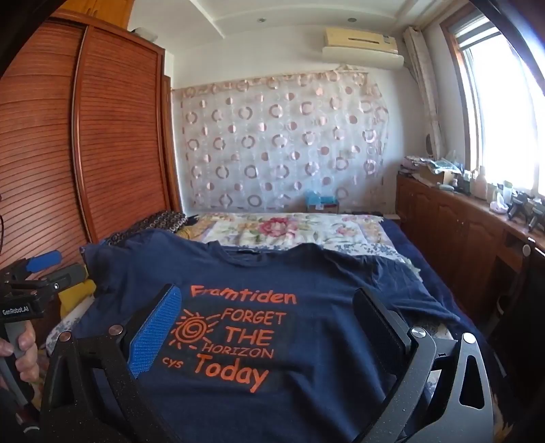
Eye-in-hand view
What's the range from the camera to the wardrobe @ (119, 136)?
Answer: 83.6 centimeters
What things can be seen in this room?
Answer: There is a dark blue shirt with orange lettering on a bed, a floral bed cover, a patterned curtain, a wardrobe, an air conditioner, a window and a cluttered wooden cabinet.
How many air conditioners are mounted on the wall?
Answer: There is one air conditioner on the wall.
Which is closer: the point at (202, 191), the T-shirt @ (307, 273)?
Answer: The T-shirt @ (307, 273)
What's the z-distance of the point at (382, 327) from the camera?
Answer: 7.2 centimeters
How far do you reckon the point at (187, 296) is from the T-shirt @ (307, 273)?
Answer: 23.2 centimeters
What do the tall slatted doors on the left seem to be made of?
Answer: Reddish-brown wood
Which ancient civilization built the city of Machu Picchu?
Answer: The Inca civilization built Machu Picchu.
